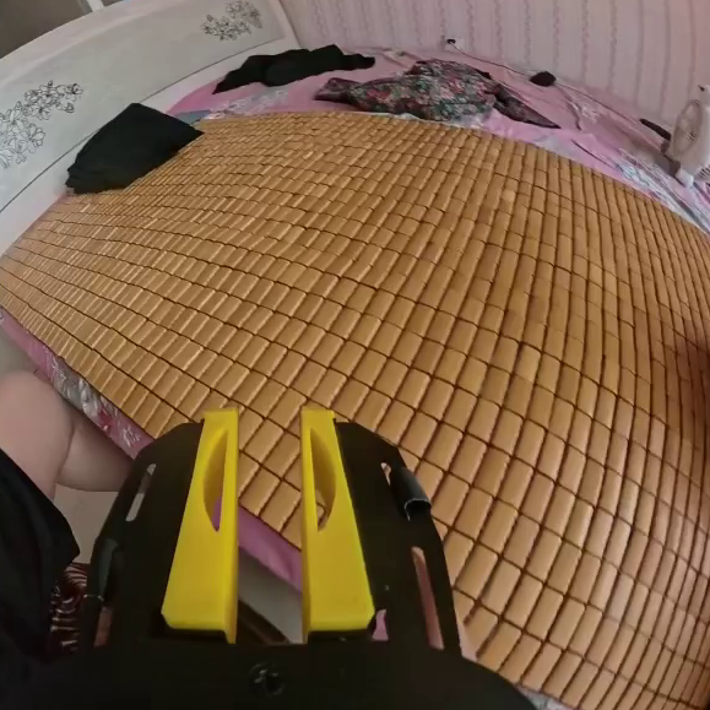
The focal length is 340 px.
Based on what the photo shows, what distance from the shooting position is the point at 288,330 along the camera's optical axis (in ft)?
1.240

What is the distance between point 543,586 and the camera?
0.228 m

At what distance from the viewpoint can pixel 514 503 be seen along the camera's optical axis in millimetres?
268

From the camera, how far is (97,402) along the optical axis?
35.0 cm

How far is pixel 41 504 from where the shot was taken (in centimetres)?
26.3

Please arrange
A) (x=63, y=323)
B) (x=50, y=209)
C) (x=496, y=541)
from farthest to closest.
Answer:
(x=50, y=209) → (x=63, y=323) → (x=496, y=541)

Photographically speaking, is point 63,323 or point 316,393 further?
point 63,323

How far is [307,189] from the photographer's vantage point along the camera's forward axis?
544 millimetres

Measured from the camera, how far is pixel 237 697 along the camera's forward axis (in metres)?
0.032

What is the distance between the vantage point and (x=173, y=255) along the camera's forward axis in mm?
479

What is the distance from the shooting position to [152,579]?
0.165 feet

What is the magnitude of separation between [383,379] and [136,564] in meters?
0.296

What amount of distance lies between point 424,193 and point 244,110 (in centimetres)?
74.2

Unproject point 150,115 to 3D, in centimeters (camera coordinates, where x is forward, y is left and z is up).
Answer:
(79.4, 55.6, 76.3)

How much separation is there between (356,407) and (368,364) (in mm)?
49

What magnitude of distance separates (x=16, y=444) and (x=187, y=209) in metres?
0.489

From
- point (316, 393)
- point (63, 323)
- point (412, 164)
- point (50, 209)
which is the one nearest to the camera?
point (316, 393)

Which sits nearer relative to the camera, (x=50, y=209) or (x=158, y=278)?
(x=158, y=278)

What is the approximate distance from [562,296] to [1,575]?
2.257ft

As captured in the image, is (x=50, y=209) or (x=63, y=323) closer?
(x=63, y=323)

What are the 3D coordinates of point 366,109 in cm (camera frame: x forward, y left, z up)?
(74.1, -6.0, 59.2)

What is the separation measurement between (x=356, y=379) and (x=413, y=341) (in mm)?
74

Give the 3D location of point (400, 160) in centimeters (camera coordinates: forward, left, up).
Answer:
(58.5, -9.6, 34.9)
